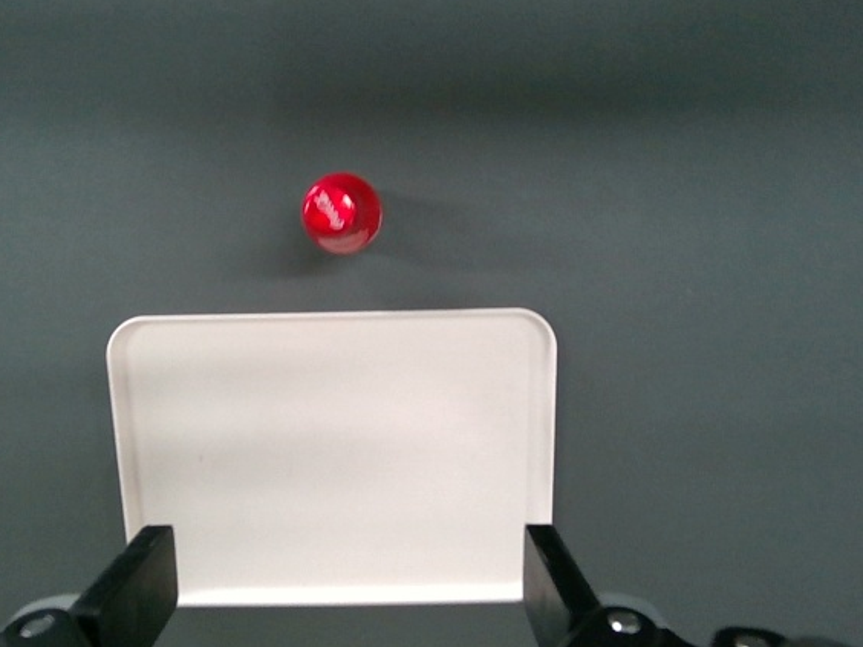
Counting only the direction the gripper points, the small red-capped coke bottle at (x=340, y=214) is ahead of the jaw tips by 173 mm.
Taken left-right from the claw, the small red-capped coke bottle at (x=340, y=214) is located 13 mm left.
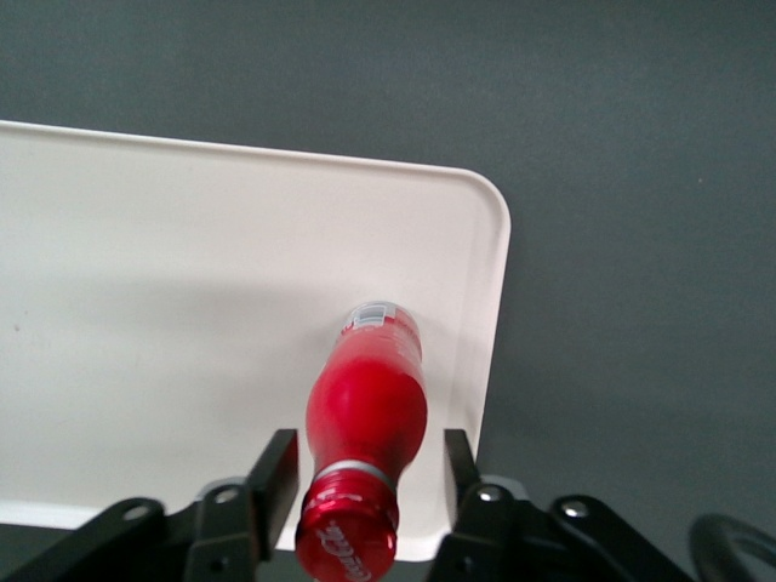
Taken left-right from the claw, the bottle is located 1 mm right.
